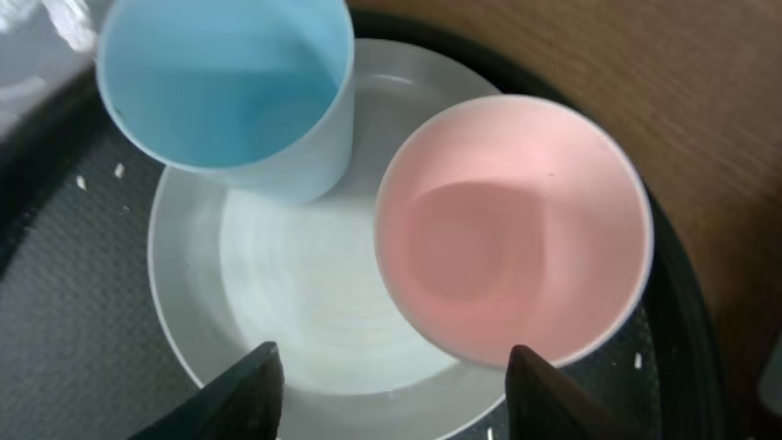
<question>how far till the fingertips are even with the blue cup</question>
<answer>101 millimetres</answer>
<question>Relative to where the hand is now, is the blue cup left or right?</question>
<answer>left</answer>
